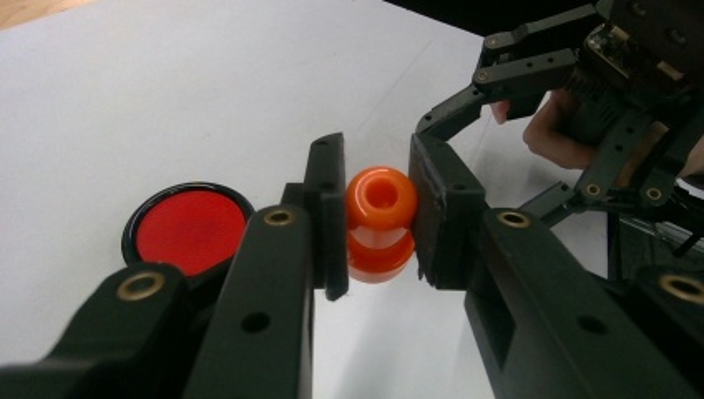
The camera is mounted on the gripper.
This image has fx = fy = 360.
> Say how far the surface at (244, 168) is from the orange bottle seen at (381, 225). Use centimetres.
16.3 centimeters
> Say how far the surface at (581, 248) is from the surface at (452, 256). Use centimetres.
20.8 centimeters
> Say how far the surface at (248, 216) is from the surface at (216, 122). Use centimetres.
10.2 centimeters
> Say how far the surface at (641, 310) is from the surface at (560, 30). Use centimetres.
16.8 centimeters
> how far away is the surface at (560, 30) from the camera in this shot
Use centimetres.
18.1 centimeters
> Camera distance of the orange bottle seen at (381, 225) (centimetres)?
10.3 centimeters
